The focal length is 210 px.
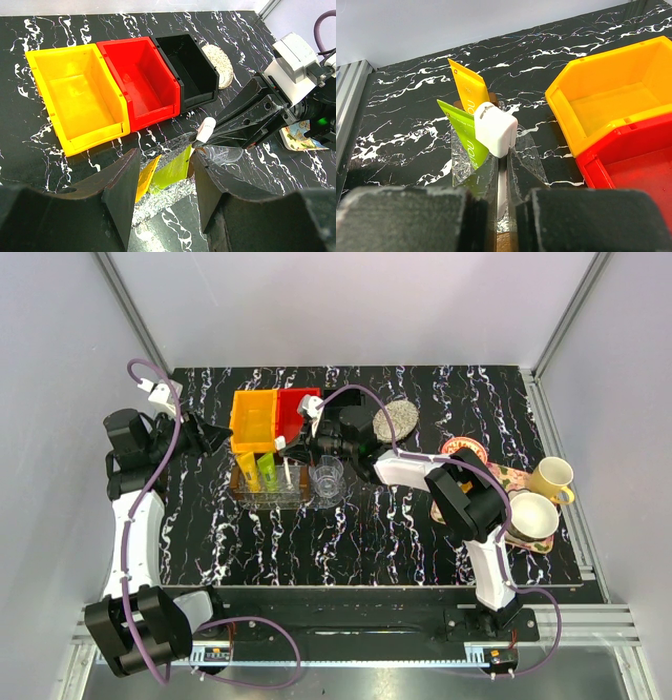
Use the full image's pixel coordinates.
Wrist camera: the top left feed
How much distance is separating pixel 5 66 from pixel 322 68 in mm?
510

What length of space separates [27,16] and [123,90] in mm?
309

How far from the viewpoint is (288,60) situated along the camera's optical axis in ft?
0.672

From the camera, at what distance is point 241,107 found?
0.271m

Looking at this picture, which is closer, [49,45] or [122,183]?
[122,183]

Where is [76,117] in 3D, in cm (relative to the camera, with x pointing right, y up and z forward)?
(-17.9, 2.1, 39.6)

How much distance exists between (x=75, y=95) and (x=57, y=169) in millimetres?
151

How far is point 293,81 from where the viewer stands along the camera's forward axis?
0.224 meters

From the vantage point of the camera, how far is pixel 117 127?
375 mm

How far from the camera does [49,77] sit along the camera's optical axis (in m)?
0.396

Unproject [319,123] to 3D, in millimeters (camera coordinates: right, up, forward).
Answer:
(219, 5, 294)

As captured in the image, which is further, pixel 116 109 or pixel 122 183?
pixel 116 109

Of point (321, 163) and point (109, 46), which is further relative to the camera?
point (321, 163)

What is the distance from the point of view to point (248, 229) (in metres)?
0.056

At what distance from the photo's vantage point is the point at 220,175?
0.308 feet

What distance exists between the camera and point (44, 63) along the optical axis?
0.359m

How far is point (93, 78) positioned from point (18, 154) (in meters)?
0.199

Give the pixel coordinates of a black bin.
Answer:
(191, 68)
